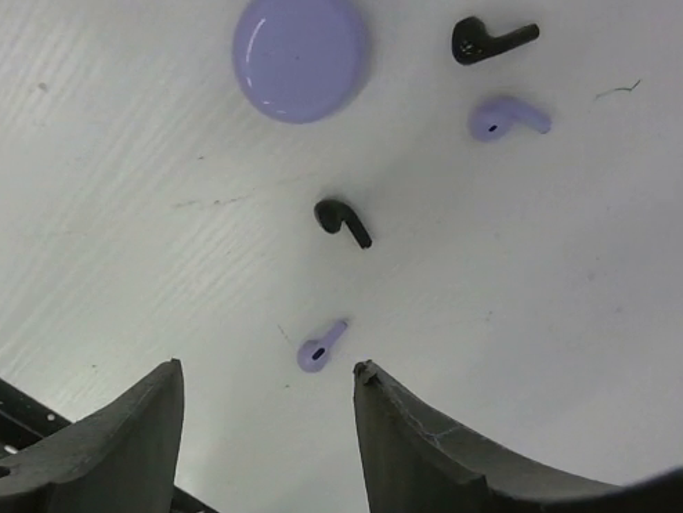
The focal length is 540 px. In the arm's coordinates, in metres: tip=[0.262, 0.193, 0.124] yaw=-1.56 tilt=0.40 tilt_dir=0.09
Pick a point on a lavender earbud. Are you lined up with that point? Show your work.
Lavender earbud: pixel (494, 116)
Spot straight below the gripper: (277, 232)
Error right in the picture ≈ 0.086 m
Error up in the picture ≈ 0.054 m
Picture right, in the arm's axes = (cos(yaw), sin(yaw)) = (cos(-1.56), sin(-1.56)) = (0.011, -1.000)
Picture up, in the arm's axes = (-sin(yaw), cos(yaw)) = (1.000, 0.011)
Move = error right · picture right + error up · picture up = 0.086 · (0.011, -1.000) + 0.054 · (1.000, 0.011) = (0.055, -0.085) m
New position = tip + move = (0.262, 0.193) + (0.055, -0.085) = (0.317, 0.108) m
Length of the move = √(0.055² + (-0.085)²) = 0.101 m
Lined up (within 0.02 m)? 0.101 ≥ 0.02, so no
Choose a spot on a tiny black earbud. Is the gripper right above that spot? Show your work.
Tiny black earbud: pixel (476, 46)
Spot straight below the gripper: (277, 232)
Error right in the picture ≈ 0.073 m
Error up in the picture ≈ 0.079 m
Picture right, in the arm's axes = (cos(yaw), sin(yaw)) = (cos(-1.56), sin(-1.56)) = (0.011, -1.000)
Picture up, in the arm's axes = (-sin(yaw), cos(yaw)) = (1.000, 0.011)
Move = error right · picture right + error up · picture up = 0.073 · (0.011, -1.000) + 0.079 · (1.000, 0.011) = (0.080, -0.072) m
New position = tip + move = (0.262, 0.193) + (0.080, -0.072) = (0.342, 0.121) m
Length of the move = √(0.080² + (-0.072)²) = 0.108 m
Lined up (within 0.02 m)? 0.108 ≥ 0.02, so no
